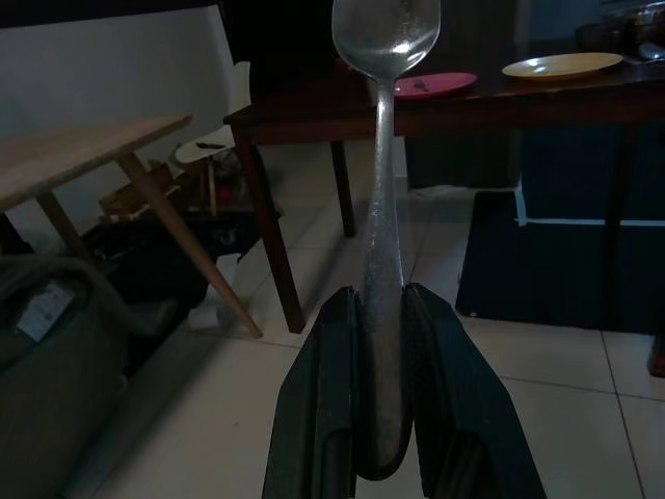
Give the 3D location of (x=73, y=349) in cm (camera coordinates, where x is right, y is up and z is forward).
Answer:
(-56.8, -23.1, 92.1)

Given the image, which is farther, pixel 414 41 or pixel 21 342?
pixel 21 342

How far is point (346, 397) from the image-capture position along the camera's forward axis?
0.07m

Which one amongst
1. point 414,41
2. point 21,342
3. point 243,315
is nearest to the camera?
point 414,41

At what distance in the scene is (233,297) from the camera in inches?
47.64

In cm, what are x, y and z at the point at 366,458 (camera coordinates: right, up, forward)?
(0.7, -4.3, 8.4)

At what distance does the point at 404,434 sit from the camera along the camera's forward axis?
0.08 metres

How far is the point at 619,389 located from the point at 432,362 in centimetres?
110.3

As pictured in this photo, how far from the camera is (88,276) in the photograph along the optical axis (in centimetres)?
108.7

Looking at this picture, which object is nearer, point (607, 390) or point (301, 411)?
point (301, 411)

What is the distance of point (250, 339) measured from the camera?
1305 millimetres

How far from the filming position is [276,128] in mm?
939

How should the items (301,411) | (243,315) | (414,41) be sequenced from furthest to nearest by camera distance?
(243,315) → (414,41) → (301,411)

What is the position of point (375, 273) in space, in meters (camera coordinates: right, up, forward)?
(0.010, -0.007, 0.101)

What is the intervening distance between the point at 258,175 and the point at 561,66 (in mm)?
678

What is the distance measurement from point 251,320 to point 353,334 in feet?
4.04

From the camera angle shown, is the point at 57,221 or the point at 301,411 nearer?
the point at 301,411

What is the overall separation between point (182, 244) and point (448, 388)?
1112 millimetres

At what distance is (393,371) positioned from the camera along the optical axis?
0.09m

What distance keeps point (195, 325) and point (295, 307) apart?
0.36m

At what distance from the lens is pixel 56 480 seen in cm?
93.6

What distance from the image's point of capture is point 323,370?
0.241 feet
